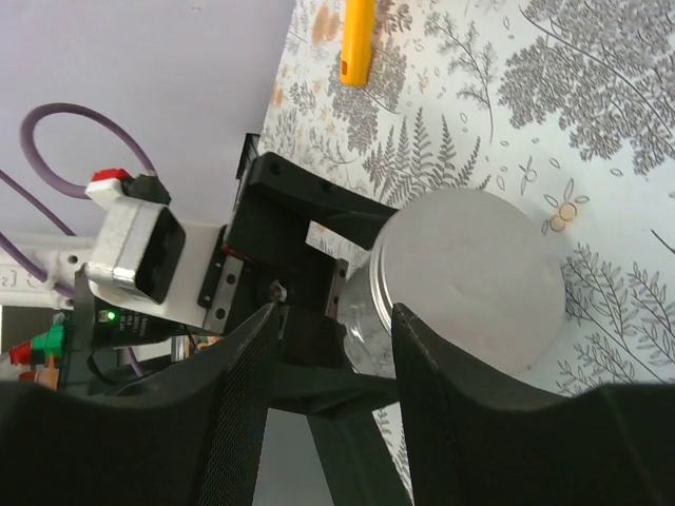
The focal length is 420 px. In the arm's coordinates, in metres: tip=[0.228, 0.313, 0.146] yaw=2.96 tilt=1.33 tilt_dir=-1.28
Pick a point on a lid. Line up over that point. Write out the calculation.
Lid: at (458, 255)
Going straight down, the gripper lands at: (563, 316)
Error right in the picture ~ 0.007 m (measured parallel to the ground, though from here the point appears left of the landing spot)
Error up in the picture ~ 0.024 m
Picture right, in the arm's axes = (cos(yaw), sin(yaw)) = (cos(2.96), sin(2.96)) = (-0.984, 0.181)
Picture up, in the arm's axes = (-sin(yaw), cos(yaw)) = (-0.181, -0.984)
Move = error right * picture right + error up * picture up = 0.007 * (-0.984, 0.181) + 0.024 * (-0.181, -0.984) = (-0.011, -0.022) m
New position = tip + move = (0.228, 0.313) + (-0.011, -0.022) = (0.217, 0.291) m
Distance to move = sqrt((-0.011)**2 + (-0.022)**2) = 0.025 m
Lined up before moving (within 0.02 m)? 0.025 >= 0.02, so no
